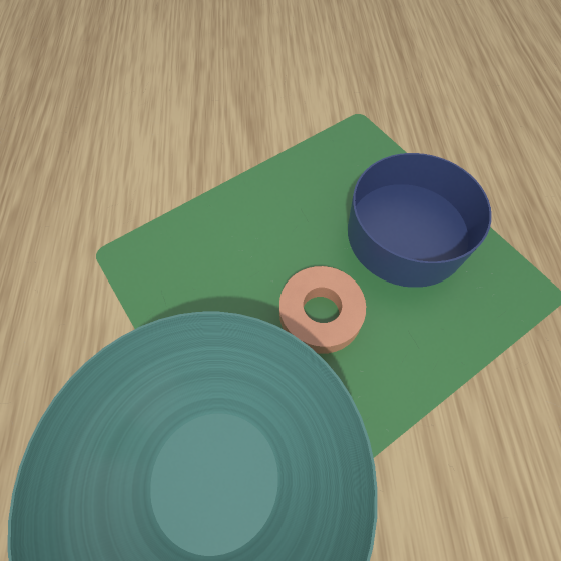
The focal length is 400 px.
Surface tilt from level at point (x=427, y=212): 0°
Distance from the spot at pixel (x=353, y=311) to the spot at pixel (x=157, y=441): 178 millimetres
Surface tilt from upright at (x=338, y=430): 34°
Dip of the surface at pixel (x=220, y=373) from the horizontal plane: 47°
